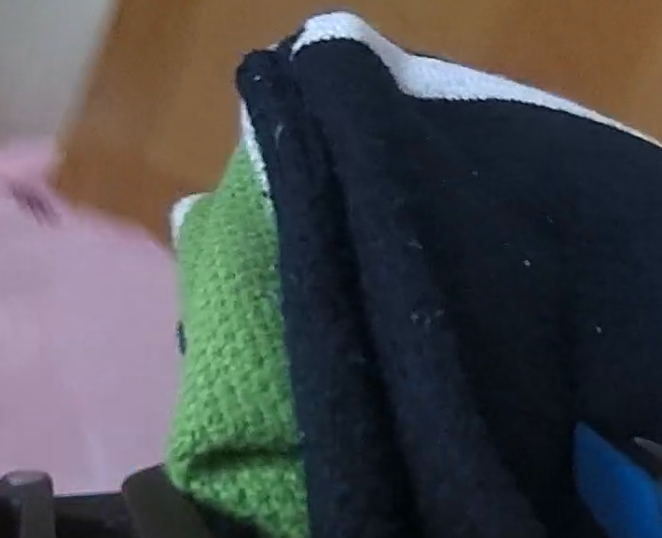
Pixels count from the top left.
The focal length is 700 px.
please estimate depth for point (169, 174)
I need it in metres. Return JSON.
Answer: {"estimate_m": 0.438}
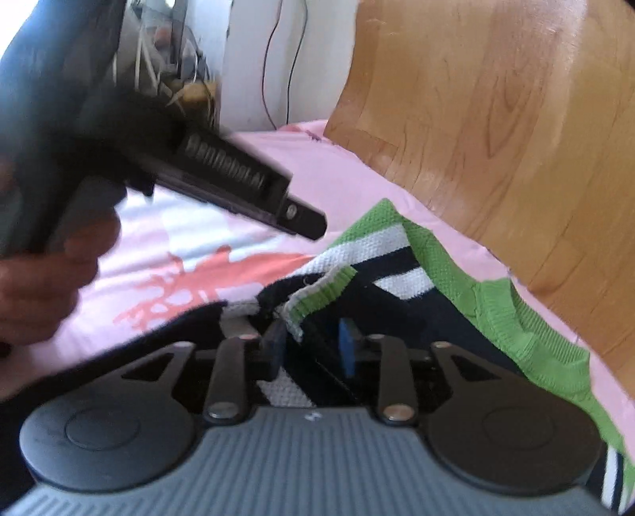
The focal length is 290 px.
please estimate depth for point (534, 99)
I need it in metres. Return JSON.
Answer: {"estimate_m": 0.233}
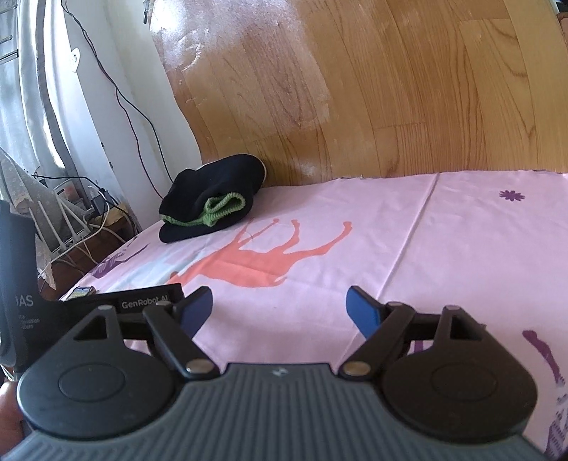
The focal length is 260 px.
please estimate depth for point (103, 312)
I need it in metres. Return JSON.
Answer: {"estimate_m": 0.074}
